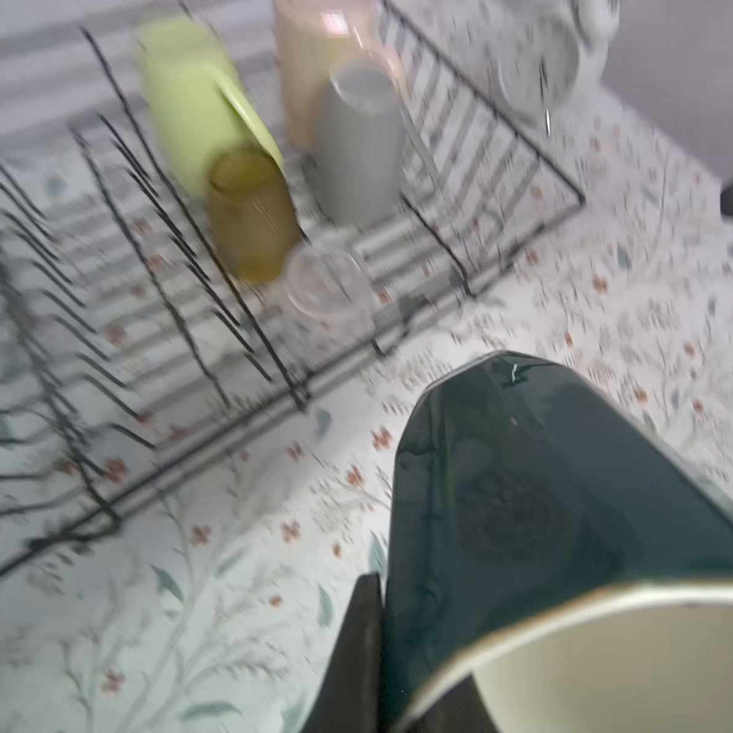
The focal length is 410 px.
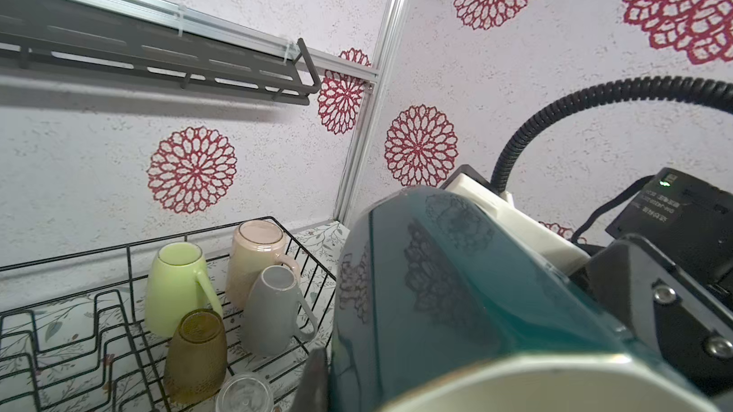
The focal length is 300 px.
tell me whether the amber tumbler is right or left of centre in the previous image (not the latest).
left
